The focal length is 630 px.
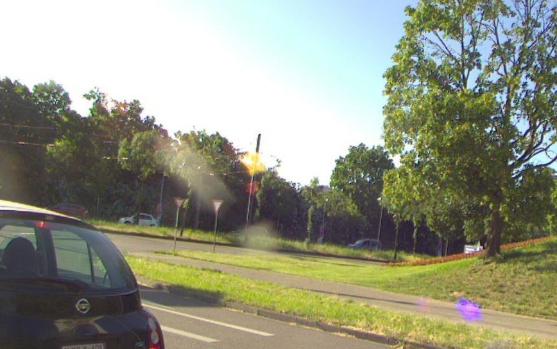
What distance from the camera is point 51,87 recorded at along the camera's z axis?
7662 centimetres

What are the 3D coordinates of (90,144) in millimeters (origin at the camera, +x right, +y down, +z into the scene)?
(-21433, -3125, 76203)

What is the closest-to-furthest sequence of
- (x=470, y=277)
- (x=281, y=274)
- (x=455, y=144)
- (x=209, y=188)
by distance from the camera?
(x=455, y=144) < (x=470, y=277) < (x=281, y=274) < (x=209, y=188)

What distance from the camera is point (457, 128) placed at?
1928 centimetres

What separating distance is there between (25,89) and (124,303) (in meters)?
77.7

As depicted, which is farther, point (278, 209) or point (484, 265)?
point (278, 209)

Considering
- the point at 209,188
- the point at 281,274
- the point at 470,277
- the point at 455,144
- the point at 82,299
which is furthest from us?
the point at 209,188

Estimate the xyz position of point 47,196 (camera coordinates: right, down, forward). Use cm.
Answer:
(-2509, 255, 7191)

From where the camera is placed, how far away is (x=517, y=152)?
20.2m

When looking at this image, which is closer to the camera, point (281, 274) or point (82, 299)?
point (82, 299)

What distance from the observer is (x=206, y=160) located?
49189mm

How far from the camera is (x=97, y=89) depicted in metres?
79.3

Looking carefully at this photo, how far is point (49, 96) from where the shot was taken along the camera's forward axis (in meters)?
76.8

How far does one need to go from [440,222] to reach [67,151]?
5249cm

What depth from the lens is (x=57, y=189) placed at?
72738 mm

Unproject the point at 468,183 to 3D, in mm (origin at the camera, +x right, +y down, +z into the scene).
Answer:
(6561, 285, 21414)

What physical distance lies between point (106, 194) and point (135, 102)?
1196cm

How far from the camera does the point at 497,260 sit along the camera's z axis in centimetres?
2322

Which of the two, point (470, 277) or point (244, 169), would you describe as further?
point (244, 169)

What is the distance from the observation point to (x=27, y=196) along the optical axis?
235 feet

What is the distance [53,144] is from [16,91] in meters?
6.67

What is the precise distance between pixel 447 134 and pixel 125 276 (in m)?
20.6

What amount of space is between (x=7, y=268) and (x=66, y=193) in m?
71.9
